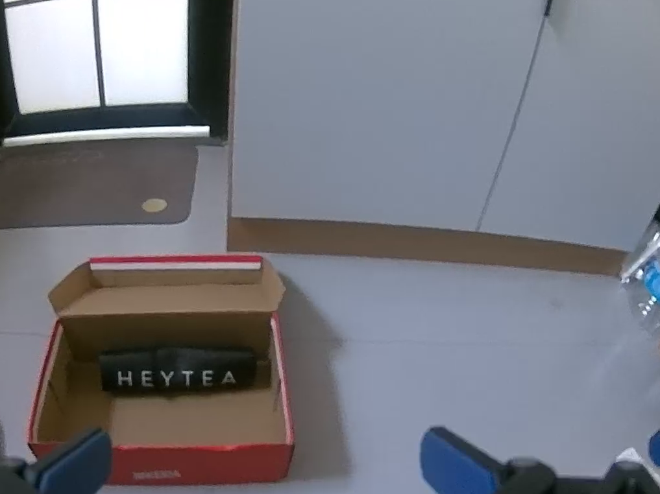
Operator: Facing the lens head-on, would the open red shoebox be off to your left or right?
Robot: right
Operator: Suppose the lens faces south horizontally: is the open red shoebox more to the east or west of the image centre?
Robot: east
